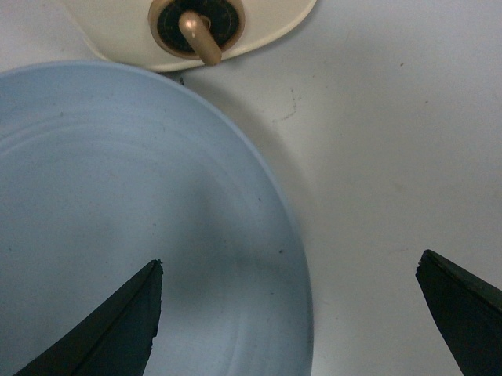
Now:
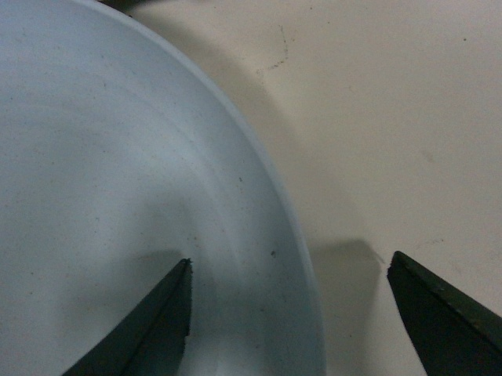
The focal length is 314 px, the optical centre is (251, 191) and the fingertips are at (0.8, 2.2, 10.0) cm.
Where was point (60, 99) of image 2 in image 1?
[131, 137]
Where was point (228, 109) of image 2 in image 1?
[253, 153]
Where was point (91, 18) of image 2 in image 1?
[157, 85]
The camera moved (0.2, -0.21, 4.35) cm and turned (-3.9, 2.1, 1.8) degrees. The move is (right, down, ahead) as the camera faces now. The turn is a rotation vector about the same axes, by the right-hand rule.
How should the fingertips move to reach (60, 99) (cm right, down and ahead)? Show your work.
In image 1: (131, 137)
Lens distortion: small
Corrected for the turn = (131, 137) rotated by (3.9, -2.1, -1.8) degrees = (114, 118)
Parallax in x = 114 − 60 = 54 px
Pixels from centre = 114 − 251 = -137 px
Depth = (focal length × move right − pixels from centre × move ahead) / parallax = (314 × 0.2 − (-137) × 4.35) / 54 = (62.8 − (-595.95)) / 54 = 658.75 / 54 = 12.2 cm
Right of the camera = (x − centre x) × depth / focal length = (60 − 251) × 12.2 / 314 = -7.4 cm
Down from the camera = (y − centre y) × depth / focal length = (99 − 191) × 12.2 / 314 = -3.6 cm
Offset = (right, down, depth) − fingertips = (-7.4, -3.6, 12.2) − (0.8, 2.2, 10.0) = (-8.2, -5.8, 2.2) cm
Would closing now pinch that exact spot? no
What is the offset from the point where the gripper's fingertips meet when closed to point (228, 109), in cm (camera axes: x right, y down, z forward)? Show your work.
In image 1: (253, 153)
Lens distortion: small
Corrected for the turn = (253, 153) rotated by (3.9, -2.1, -1.8) degrees = (240, 131)
Parallax in y = 131 − 109 = 22 px
Pixels from centre = 131 − 191 = -60 px
Depth = (focal length × move down − pixels from centre × move ahead) / parallax = (314 × (-0.21) − (-60) × 4.35) / 22 = (-65.94 − (-261)) / 22 = 195.06 / 22 = 8.9 cm
Right of the camera = (x − centre x) × depth / focal length = (228 − 251) × 8.9 / 314 = -0.7 cm
Down from the camera = (y − centre y) × depth / focal length = (109 − 191) × 8.9 / 314 = -2.3 cm
Offset = (right, down, depth) − fingertips = (-0.7, -2.3, 8.9) − (0.8, 2.2, 10.0) = (-1.5, -4.5, -1.1) cm
Would closing now pinch that exact spot? no
